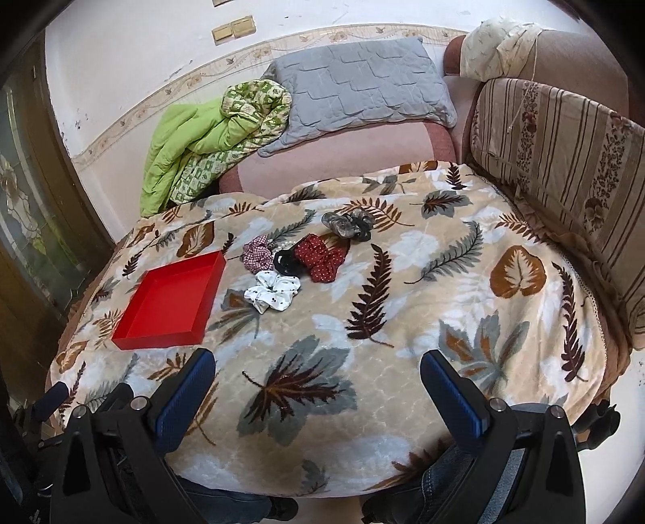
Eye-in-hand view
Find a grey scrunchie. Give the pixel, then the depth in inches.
<350, 224>, 18.7 inches

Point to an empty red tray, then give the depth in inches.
<133, 341>, 14.8 inches

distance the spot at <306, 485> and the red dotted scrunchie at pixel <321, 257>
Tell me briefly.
13.9 inches

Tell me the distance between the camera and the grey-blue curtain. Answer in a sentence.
This image doesn't seem to have a grey-blue curtain in it.

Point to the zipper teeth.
I'd need a view that shows the zipper teeth, and this one doesn't.

